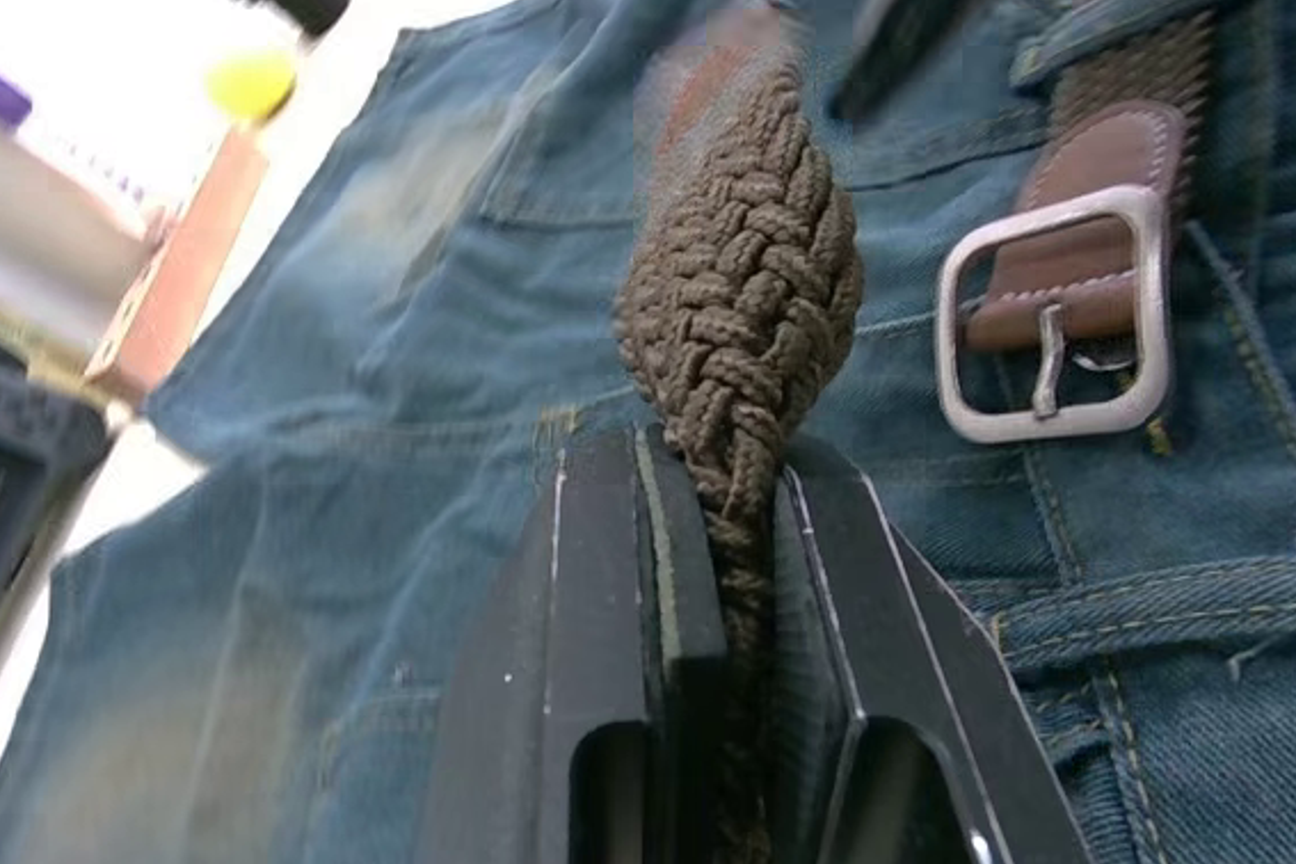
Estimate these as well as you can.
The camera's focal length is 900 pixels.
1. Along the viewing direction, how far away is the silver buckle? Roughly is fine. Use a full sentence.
The camera sees the silver buckle at a depth of 16 centimeters.
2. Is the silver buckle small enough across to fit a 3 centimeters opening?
nope
